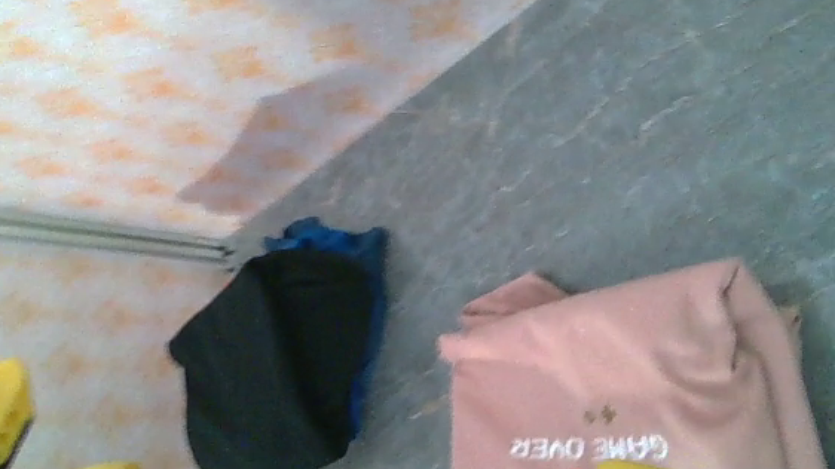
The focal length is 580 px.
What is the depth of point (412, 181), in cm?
58.2
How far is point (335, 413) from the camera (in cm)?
55.1
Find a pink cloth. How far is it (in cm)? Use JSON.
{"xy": [667, 371], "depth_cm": 31.7}
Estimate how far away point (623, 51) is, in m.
0.414
